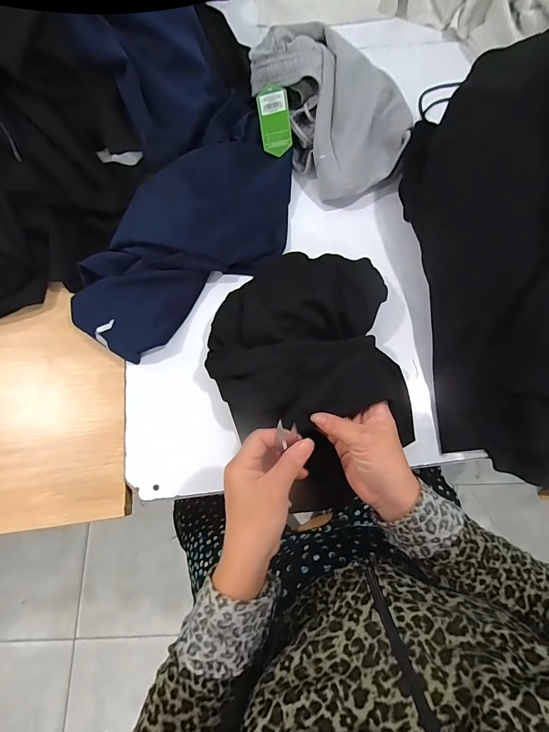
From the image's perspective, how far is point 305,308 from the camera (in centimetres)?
45.2

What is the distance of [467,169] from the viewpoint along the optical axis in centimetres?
44.8

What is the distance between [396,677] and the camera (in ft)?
0.765

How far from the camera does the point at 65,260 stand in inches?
20.56

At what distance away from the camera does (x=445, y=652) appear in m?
0.241

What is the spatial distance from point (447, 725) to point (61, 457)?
490 millimetres

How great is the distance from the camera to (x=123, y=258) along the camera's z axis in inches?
19.88

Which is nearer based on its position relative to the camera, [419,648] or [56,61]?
[419,648]

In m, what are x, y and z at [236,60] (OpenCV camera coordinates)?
(-0.070, -0.556, 0.634)

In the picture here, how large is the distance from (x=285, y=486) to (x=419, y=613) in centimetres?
13.5

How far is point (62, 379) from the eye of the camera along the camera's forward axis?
51.2 centimetres

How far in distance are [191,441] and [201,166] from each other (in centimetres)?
40.3

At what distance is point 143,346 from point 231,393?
0.154m

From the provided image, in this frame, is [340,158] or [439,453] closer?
[439,453]

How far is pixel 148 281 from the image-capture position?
0.506 m

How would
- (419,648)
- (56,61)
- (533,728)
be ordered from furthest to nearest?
(56,61), (419,648), (533,728)

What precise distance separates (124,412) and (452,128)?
1.935ft

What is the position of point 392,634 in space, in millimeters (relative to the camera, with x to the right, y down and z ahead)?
(85, 193, 250)

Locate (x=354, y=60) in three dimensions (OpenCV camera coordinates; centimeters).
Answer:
(12.5, -48.1, 54.8)

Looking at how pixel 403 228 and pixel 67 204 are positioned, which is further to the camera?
pixel 403 228

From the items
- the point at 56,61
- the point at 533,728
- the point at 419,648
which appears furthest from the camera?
the point at 56,61

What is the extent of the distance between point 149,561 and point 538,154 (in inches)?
49.83

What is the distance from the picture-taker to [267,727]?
227mm
